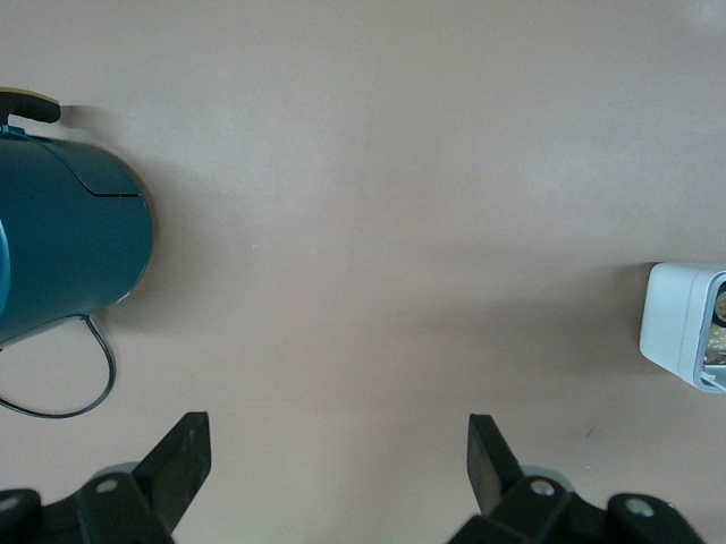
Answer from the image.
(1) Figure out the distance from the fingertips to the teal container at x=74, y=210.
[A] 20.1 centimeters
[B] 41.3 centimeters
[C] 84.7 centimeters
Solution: [B]
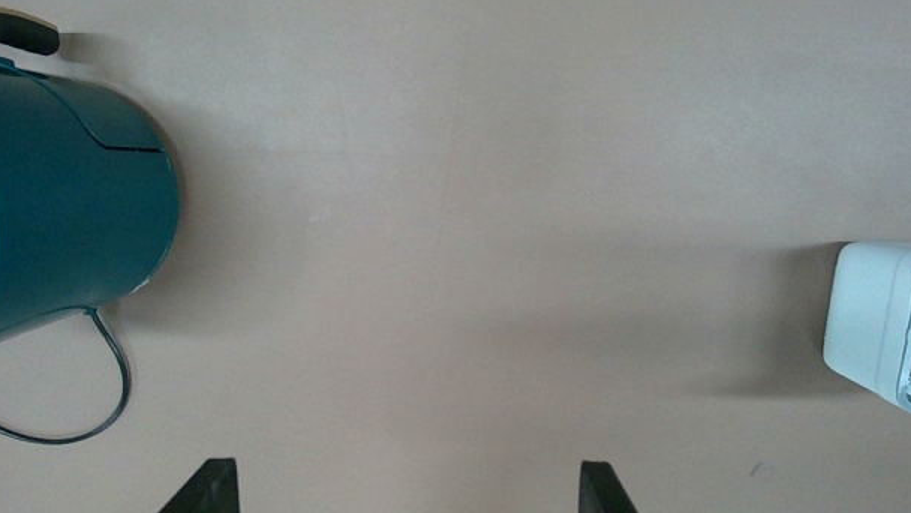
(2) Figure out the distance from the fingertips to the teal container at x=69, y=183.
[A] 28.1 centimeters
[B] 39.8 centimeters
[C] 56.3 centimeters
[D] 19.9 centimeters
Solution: [B]
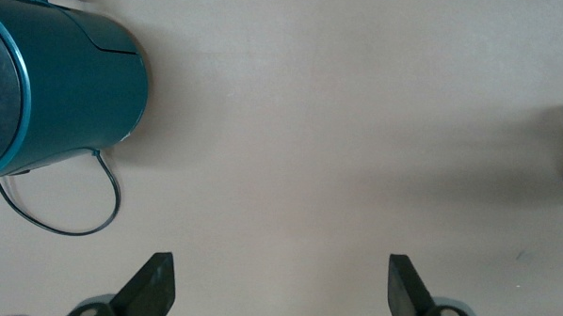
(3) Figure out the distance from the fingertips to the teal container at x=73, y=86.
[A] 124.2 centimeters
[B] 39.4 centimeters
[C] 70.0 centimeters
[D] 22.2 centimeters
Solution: [B]
